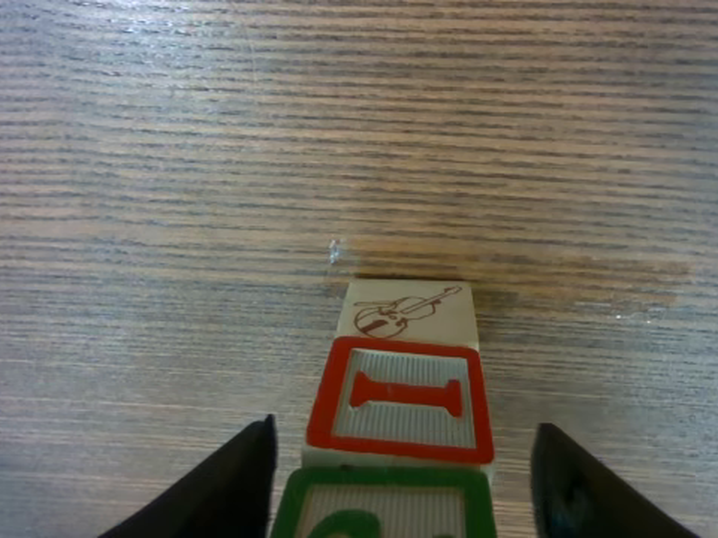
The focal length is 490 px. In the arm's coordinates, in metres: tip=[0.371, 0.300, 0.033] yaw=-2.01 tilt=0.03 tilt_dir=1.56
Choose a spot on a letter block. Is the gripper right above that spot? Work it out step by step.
Letter block: at (353, 502)
Spot straight below the gripper: (408, 328)
Gap right in the image ~ -0.005 m
Gap up in the image ~ 0.014 m (measured in the arm's xy plane; from this camera angle, the point appears below the landing spot)
Image right, in the arm's axes = (cos(yaw), sin(yaw)) = (cos(-2.01), sin(-2.01)) = (-0.425, -0.905)
Image up, in the arm's axes = (-sin(yaw), cos(yaw)) = (0.905, -0.425)
Move = gap right * image right + gap up * image up = -0.005 * (-0.425, -0.905) + 0.014 * (0.905, -0.425) = (0.015, -0.001) m
New position = tip + move = (0.371, 0.300) + (0.015, -0.001) = (0.386, 0.299) m
Length of the move = sqrt(0.015**2 + (-0.001)**2) = 0.015 m
Lined up (within 0.02 m)? 0.015 < 0.02, so yes
